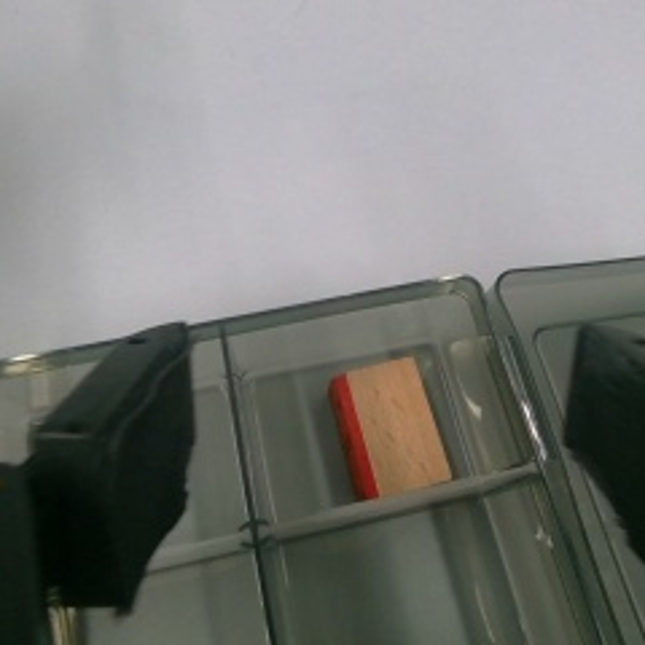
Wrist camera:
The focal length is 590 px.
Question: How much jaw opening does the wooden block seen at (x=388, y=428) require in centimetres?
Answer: About 2.5 centimetres across.

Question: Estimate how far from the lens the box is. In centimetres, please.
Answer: Its depth is about 15.9 centimetres.

